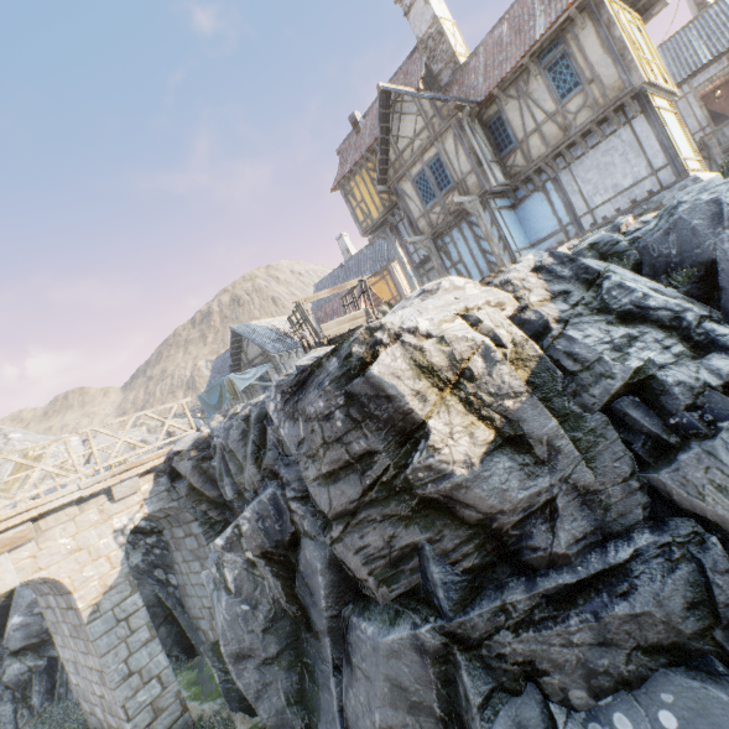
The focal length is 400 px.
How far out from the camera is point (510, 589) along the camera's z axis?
5789 mm

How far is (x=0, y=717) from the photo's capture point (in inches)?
575

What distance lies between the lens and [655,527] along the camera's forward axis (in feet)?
18.2

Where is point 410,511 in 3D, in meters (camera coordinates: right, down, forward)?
(0.73, 2.36, 6.30)

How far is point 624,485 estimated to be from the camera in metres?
5.66

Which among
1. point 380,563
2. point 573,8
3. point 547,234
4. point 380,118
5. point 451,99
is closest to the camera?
point 380,563

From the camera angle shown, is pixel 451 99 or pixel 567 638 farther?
pixel 451 99

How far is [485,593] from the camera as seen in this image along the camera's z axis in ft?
19.5

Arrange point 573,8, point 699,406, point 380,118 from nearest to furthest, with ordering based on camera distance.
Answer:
point 699,406
point 573,8
point 380,118

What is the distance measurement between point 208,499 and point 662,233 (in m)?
11.8

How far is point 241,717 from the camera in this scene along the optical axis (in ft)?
29.3

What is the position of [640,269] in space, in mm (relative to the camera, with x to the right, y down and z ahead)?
(5797, -1996, 8427)

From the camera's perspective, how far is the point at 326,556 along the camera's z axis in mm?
6958

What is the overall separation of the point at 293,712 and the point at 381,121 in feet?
62.7

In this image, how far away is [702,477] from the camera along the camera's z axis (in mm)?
5061

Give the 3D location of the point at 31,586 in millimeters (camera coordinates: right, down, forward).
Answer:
(-8971, 5973, 10472)

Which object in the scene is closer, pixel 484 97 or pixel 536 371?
pixel 536 371

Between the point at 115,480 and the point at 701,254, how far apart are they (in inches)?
520

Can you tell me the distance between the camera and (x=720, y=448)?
4998mm

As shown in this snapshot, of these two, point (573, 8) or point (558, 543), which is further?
point (573, 8)

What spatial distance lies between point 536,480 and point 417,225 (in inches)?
546

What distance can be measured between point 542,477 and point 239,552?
6036 millimetres

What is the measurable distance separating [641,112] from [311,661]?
55.6ft
